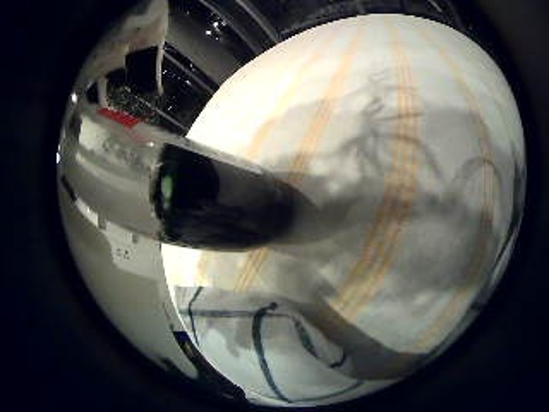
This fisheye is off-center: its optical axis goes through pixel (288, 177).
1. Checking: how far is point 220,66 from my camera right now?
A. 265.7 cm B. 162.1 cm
B
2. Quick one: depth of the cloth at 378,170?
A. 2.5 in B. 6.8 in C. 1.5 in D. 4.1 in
A
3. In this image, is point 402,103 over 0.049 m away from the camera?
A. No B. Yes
B
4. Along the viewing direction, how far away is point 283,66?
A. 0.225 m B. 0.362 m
A
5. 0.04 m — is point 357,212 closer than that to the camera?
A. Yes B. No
B
